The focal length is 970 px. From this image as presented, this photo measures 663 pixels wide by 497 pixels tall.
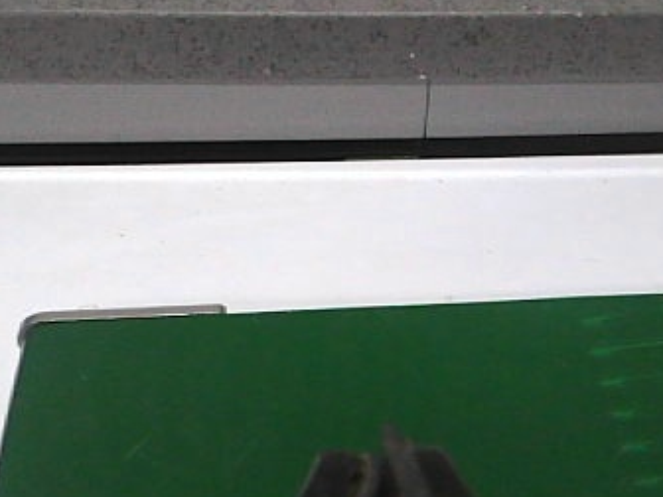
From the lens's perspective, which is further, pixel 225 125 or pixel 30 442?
pixel 225 125

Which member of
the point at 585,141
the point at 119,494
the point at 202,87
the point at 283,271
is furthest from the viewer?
the point at 585,141

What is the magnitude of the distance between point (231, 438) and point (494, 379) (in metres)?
0.10

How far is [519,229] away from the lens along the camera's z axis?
52.9cm

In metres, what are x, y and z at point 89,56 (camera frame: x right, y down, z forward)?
(-0.127, -0.101, 0.522)

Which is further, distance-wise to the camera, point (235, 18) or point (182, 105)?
point (182, 105)

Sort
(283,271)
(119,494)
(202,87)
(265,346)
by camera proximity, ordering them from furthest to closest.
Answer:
(202,87) > (283,271) > (265,346) > (119,494)

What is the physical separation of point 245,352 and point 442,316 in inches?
3.14

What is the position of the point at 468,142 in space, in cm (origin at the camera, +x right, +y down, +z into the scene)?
(8.2, -6.3, 57.8)

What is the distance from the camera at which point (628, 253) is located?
0.52 m

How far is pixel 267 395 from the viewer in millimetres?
357

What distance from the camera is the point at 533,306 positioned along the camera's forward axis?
15.36 inches

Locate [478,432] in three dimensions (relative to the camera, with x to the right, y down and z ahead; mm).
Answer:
(53, 66, 344)

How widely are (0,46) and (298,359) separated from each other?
0.26 metres

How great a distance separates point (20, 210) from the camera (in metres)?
0.54

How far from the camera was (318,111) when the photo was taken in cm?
55.7

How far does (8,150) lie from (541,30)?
30.6 centimetres

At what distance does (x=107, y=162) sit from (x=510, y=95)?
0.24 meters

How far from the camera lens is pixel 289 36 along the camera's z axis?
0.52m

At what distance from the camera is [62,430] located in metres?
0.34

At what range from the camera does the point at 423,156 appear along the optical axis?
57.9cm

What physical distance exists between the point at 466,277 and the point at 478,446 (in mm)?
172

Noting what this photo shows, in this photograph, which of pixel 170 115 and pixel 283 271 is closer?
pixel 283 271
